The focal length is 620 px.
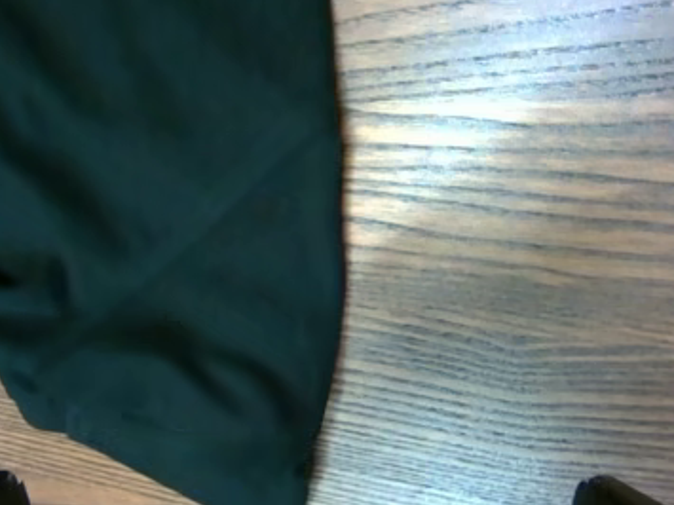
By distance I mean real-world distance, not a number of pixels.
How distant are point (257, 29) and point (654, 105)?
120 mm

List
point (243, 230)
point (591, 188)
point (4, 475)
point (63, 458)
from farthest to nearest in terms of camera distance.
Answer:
point (63, 458), point (243, 230), point (591, 188), point (4, 475)

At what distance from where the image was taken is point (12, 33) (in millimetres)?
223

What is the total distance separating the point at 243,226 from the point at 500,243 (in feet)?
0.280

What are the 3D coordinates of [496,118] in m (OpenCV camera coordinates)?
(0.048, -0.040, 0.192)

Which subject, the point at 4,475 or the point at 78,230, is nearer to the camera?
the point at 4,475

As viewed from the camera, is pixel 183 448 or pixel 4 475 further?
pixel 183 448

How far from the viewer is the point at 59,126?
0.225 meters

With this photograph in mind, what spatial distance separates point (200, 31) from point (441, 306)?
0.121 metres

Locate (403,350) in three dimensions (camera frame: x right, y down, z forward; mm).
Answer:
(23, 34, 213)

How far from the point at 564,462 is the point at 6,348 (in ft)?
0.675

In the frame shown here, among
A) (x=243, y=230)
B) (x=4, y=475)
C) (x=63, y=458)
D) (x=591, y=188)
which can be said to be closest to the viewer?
(x=4, y=475)

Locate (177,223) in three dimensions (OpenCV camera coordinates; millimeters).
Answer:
(-58, -11, 220)

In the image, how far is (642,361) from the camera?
191mm

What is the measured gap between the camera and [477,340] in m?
0.205

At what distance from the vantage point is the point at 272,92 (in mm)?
202

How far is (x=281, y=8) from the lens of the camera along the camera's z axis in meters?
0.198

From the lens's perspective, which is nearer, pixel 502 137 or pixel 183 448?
pixel 502 137

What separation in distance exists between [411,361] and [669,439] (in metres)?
0.082

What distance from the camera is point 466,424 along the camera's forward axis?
0.691 ft

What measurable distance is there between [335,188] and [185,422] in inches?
4.18

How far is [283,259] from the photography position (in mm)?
212

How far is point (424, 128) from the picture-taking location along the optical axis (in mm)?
198
